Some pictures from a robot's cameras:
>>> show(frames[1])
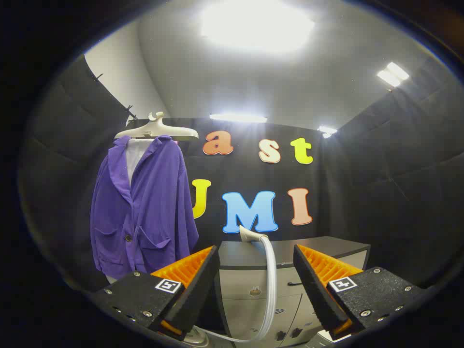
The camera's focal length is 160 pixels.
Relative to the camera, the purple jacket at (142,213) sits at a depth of 38cm.
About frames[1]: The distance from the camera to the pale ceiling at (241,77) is 206cm.
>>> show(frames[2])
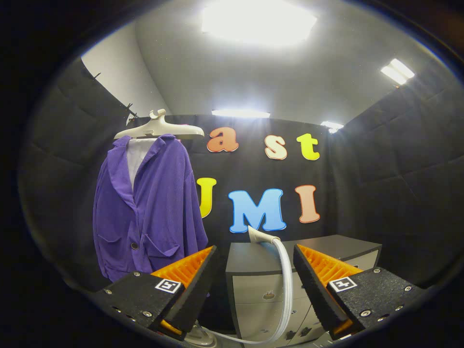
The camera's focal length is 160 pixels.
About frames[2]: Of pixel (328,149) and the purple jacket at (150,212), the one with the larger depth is pixel (328,149).
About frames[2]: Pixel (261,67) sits 184cm from the camera.
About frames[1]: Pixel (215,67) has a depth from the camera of 188cm.
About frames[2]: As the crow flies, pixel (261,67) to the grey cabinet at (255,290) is 268cm.
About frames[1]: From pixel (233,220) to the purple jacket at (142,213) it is 67cm.
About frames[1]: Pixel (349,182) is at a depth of 82cm.
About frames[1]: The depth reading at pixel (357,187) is 74cm.
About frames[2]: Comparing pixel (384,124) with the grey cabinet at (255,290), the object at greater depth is pixel (384,124).
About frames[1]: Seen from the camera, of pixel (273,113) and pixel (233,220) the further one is pixel (273,113).
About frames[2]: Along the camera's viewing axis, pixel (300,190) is 101cm out.
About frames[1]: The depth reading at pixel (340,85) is 177cm.
